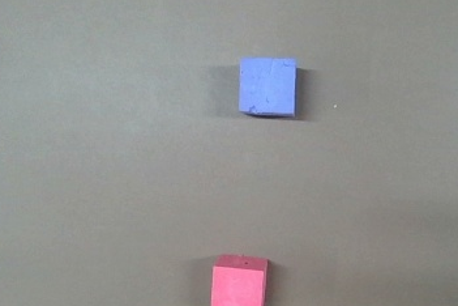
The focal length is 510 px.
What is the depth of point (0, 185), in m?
0.646
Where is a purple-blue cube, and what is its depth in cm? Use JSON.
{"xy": [268, 77], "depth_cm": 55.5}
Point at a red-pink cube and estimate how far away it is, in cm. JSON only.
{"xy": [239, 276], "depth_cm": 59.2}
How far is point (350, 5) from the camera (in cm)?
59.5
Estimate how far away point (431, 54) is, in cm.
59.9
